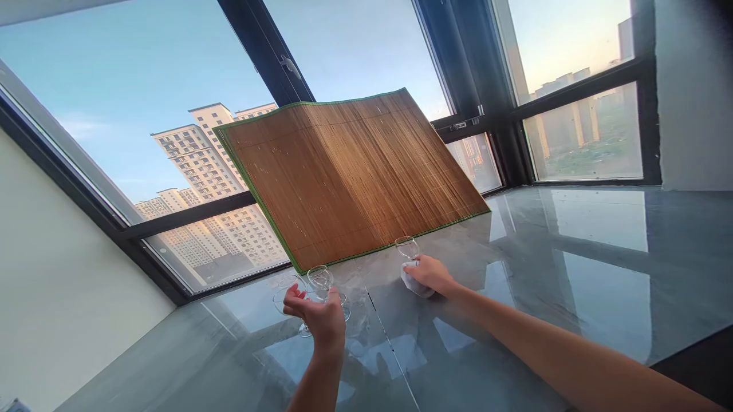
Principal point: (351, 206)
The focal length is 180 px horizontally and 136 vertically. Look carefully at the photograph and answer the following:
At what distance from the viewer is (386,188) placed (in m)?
0.720

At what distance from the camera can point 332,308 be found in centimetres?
29.9

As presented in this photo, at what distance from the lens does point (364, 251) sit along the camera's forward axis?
69.8 centimetres

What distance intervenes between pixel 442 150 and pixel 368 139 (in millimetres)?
326

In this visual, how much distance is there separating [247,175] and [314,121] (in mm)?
383

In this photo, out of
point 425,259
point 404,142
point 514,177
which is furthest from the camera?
point 514,177

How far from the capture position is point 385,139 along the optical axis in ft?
2.471

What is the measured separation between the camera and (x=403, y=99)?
2.609ft

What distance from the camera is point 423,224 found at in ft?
2.370

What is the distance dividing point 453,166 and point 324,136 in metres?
0.559

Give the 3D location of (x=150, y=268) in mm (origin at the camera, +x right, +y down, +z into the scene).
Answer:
(-887, 364, 783)

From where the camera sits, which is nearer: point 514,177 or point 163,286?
point 163,286

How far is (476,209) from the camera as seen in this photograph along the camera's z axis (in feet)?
2.460

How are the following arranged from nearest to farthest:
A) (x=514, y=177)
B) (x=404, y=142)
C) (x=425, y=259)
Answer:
(x=425, y=259) < (x=404, y=142) < (x=514, y=177)

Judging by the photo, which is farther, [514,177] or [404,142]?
[514,177]

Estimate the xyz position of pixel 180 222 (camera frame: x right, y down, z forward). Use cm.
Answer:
(-74.8, 8.9, 77.3)

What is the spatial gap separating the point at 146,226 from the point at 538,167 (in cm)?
181.2

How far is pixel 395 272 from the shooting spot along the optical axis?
0.530m

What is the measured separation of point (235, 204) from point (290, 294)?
63.6 centimetres

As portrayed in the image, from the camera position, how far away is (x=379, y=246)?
2.291 ft

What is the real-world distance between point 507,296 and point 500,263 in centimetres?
11.4

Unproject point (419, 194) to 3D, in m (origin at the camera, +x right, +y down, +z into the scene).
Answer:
(0.278, -0.066, 0.732)
